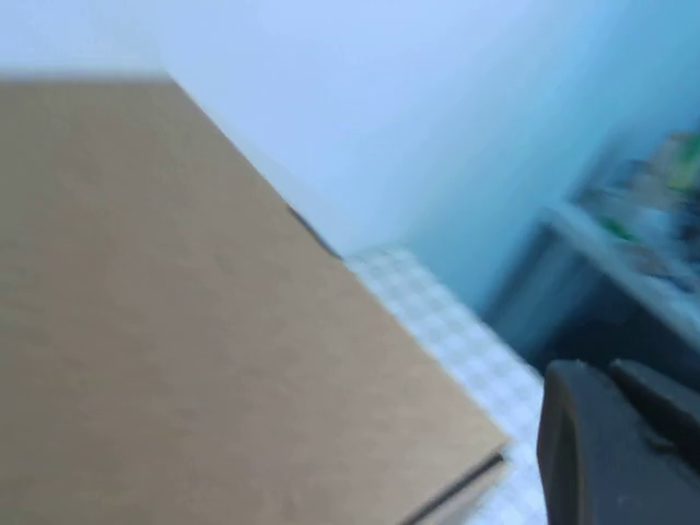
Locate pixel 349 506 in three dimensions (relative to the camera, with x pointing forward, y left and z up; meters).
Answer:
(0.288, -0.003, -0.102)

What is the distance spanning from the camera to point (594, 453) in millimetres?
85

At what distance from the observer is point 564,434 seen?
0.334 ft

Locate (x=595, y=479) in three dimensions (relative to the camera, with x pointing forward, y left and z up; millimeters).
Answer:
(79, -30, -25)

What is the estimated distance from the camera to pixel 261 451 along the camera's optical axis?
289 millimetres

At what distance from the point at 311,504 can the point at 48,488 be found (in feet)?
0.338

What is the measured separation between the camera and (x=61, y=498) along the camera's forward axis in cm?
24.4

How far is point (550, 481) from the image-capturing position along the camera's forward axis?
111 mm

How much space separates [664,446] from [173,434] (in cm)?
22.6

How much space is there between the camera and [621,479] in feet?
0.258

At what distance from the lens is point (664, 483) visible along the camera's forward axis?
0.254 feet

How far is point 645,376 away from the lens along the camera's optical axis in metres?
0.105

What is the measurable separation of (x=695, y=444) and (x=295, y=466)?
22.3cm

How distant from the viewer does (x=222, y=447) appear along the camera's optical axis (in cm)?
28.2

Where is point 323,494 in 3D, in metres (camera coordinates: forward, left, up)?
(0.287, 0.009, -0.097)
